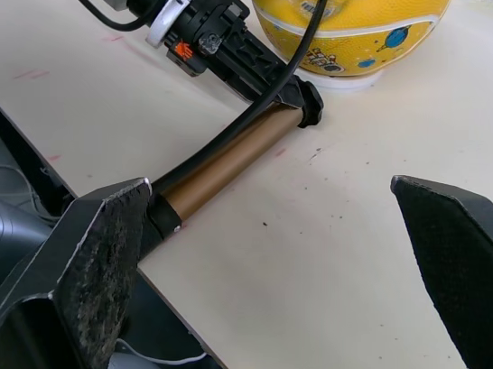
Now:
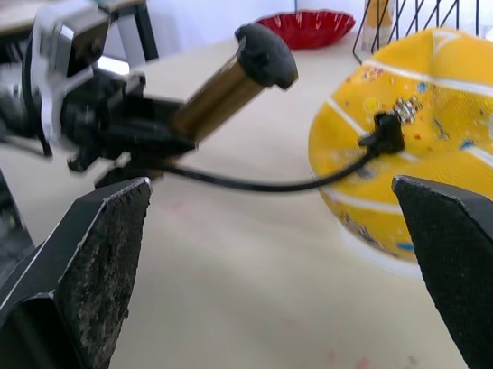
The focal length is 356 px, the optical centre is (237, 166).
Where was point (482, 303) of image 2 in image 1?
on the gripper
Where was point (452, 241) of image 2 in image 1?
on the gripper
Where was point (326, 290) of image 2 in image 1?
hidden
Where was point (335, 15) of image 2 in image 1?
out of view
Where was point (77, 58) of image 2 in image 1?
out of view
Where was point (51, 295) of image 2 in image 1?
on the gripper
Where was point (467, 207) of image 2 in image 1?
on the gripper
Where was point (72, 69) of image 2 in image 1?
out of view
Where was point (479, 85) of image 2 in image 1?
out of view
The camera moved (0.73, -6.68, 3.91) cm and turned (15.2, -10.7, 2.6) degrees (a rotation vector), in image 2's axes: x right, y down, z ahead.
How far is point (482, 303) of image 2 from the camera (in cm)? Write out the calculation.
In image 1: it moves with the camera, so can't triangulate
Depth by eye ≈ 6.7 cm
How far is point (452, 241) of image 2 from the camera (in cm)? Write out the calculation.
In image 1: it moves with the camera, so can't triangulate
Depth by eye ≈ 7.6 cm
